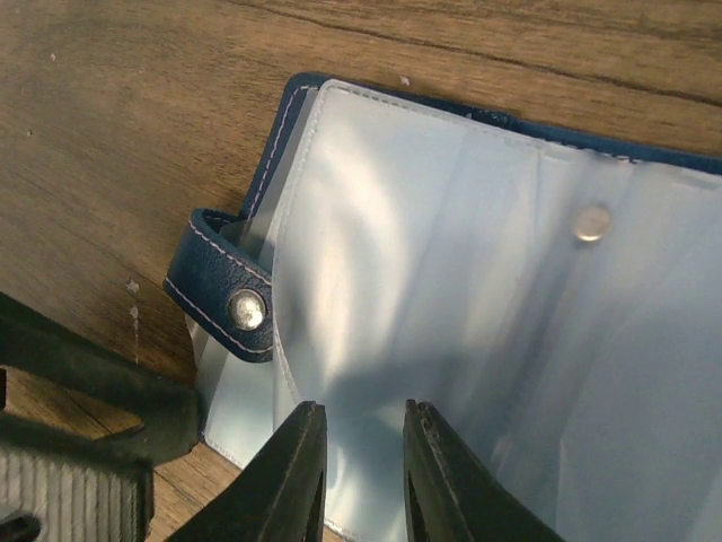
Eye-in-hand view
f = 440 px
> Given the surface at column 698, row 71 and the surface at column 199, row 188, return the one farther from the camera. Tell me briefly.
The surface at column 199, row 188 is more distant.
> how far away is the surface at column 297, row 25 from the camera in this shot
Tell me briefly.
Estimated at 116 mm.
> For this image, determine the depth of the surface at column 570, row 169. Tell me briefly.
It's roughly 82 mm from the lens.
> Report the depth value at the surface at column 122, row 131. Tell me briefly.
It's about 142 mm away.
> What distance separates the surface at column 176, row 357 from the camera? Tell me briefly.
Roughly 131 mm.
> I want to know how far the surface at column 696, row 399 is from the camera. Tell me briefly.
It's roughly 71 mm from the lens.
